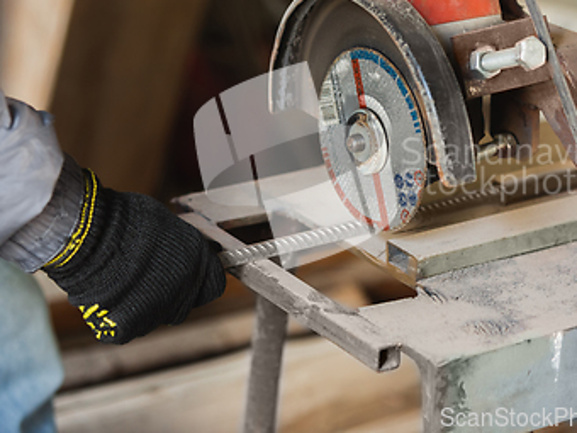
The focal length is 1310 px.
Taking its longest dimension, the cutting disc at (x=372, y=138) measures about 0.15 m.
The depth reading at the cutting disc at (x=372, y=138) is 1.09 m.
